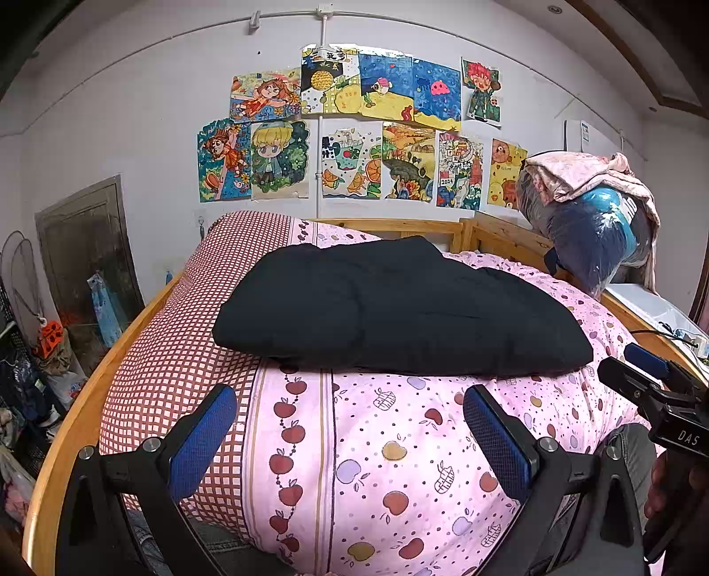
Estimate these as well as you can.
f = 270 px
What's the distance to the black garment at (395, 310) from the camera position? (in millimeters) 262 millimeters
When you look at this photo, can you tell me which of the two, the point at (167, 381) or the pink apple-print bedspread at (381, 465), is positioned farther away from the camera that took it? the point at (167, 381)
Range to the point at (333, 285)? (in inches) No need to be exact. 11 inches
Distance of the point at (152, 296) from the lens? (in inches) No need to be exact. 48 inches
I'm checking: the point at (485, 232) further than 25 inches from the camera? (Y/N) Y
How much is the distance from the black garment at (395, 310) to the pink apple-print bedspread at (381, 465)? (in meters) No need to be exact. 0.14 meters
